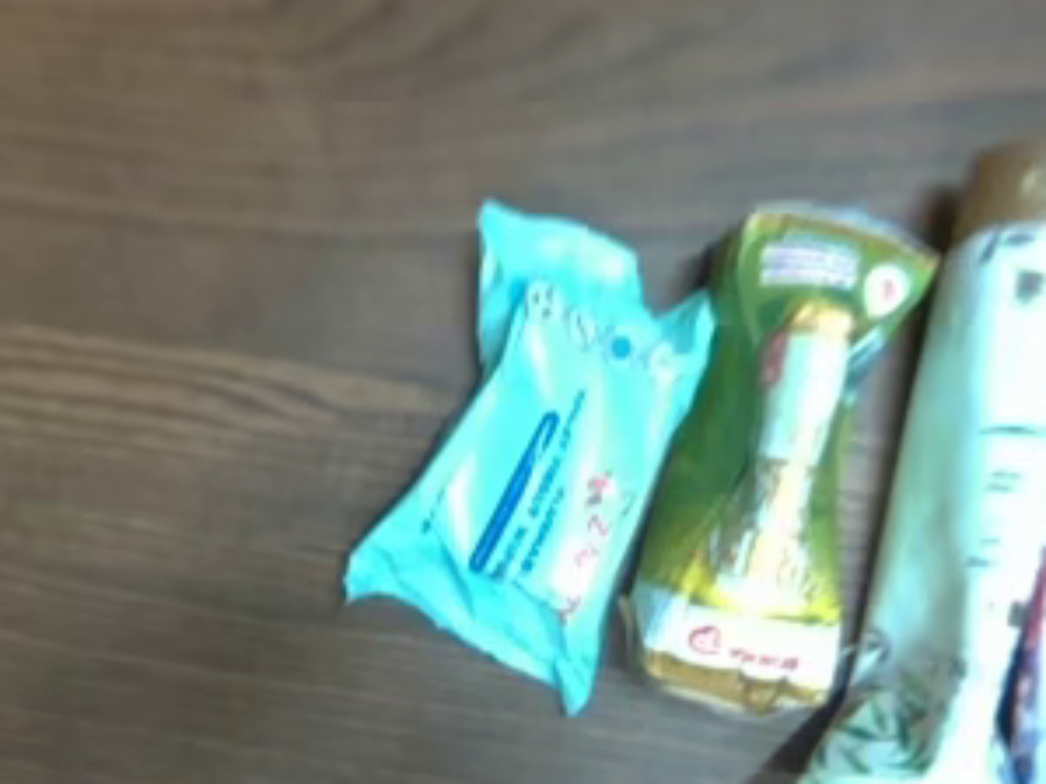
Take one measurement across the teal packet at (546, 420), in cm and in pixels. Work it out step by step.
Actual size ≈ 12.4 cm
Opposite edges: (465, 640), (613, 243)
Size in pixels = √((613 - 465)² + (640 - 243)²) = 424 px
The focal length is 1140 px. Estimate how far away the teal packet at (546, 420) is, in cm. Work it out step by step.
Depth = focal length × actual size / size in pixels = 1140 × 12.4 / 424 = 33.3 cm
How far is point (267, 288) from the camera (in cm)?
35.9
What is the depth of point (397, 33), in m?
0.361
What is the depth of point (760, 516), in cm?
29.3
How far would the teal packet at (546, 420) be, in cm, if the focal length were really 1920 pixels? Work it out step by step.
Depth = focal length × actual size / size in pixels = 1920 × 12.4 / 424 = 56.2 cm
